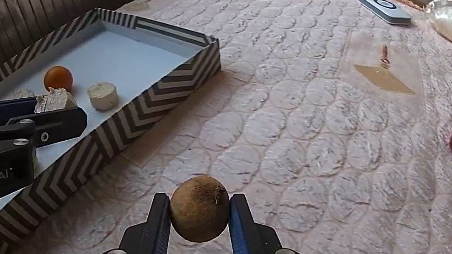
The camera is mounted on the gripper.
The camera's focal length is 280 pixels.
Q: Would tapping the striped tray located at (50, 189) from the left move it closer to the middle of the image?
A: yes
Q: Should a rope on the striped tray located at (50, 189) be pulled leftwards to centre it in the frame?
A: no
